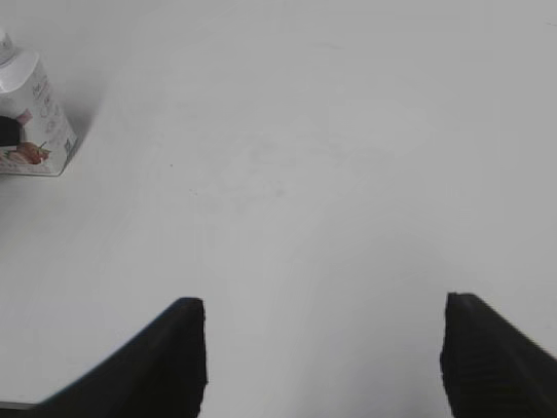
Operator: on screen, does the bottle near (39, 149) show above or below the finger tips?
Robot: In the picture, the bottle near (39, 149) is above the finger tips.
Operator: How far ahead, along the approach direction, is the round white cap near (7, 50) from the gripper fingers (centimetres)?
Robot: The gripper's remaining advance to be level with the round white cap near (7, 50) is 31.1 centimetres.
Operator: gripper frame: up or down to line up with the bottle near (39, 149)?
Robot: In gripper coordinates, pointing straight at the bottle near (39, 149) requires the gripper to move down.
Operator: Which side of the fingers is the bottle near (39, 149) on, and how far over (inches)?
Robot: The side-to-side move that centers the gripper on the bottle near (39, 149) is 9.3 inches left.
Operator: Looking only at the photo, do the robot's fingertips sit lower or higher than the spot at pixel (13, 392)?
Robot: In the photo, the robot's fingertips appear higher than the spot at pixel (13, 392).
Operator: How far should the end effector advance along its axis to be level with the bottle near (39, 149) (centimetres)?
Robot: The along-axis distance from the fingertips to the bottle near (39, 149) works out to 32.5 centimetres.
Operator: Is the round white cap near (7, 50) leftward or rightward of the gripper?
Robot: In this image, the round white cap near (7, 50) sits on the gripper's left.
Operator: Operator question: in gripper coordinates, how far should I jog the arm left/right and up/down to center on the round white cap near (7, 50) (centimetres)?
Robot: To line the gripper up with the round white cap near (7, 50) in its own frame, it should move 23.4 centimetres left and 3.6 centimetres up.
